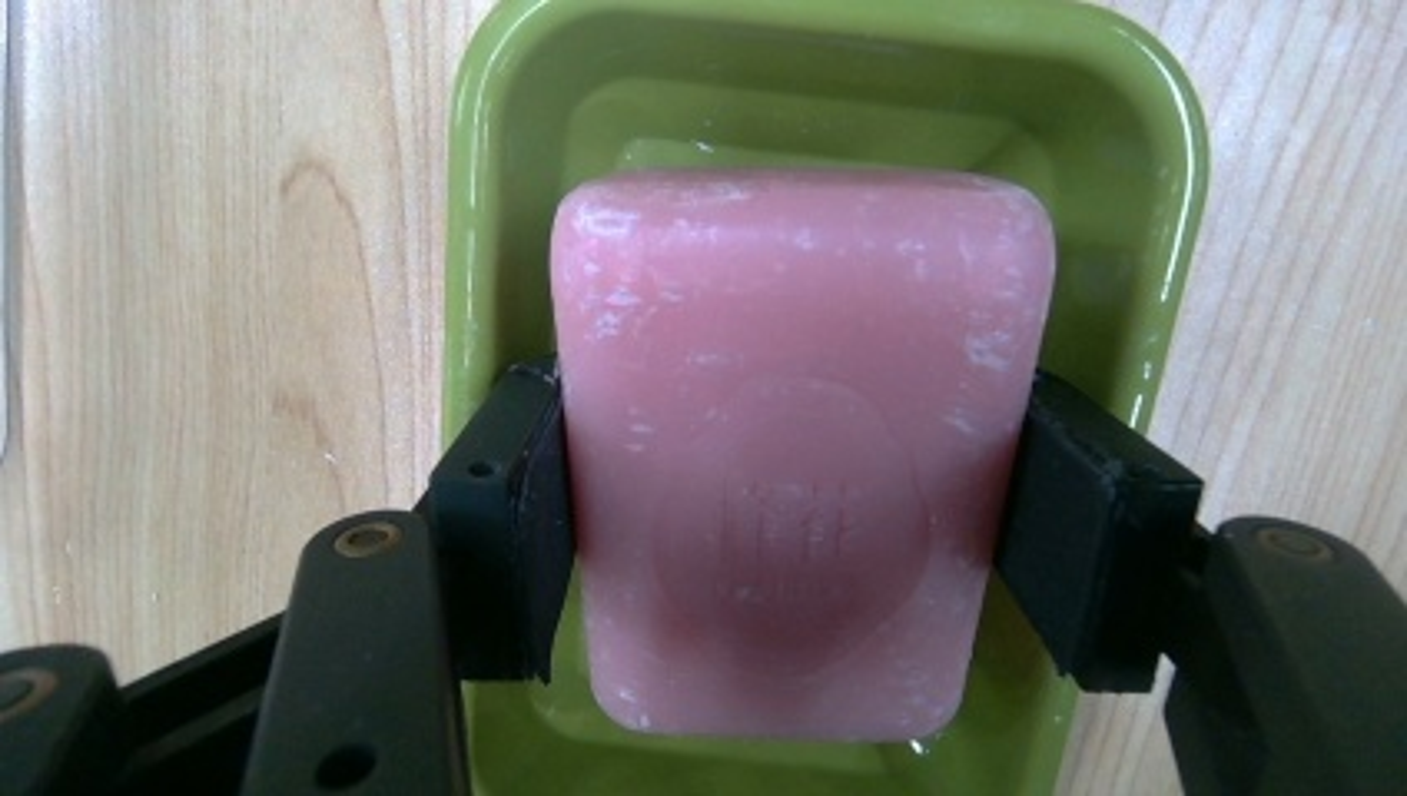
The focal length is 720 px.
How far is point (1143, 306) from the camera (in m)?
0.091
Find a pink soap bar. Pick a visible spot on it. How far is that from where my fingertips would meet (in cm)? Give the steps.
Where the fingertips would meet: at (765, 446), depth ≈ 11.4 cm
Pink soap bar: at (798, 306), depth ≈ 7.2 cm
Forward = object depth - fingertip depth = 7.2 - 11.4 = -4.2 cm
Right of the fingertips ≈ 0.0 cm
Down from the fingertips ≈ -1.7 cm
Distance = sqrt(forward^2 + right^2 + down^2) = sqrt((-4.2)^2 + 0.0^2 + (-1.7)^2) = 4.5 cm
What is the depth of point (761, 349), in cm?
7.3
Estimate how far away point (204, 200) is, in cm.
12.8
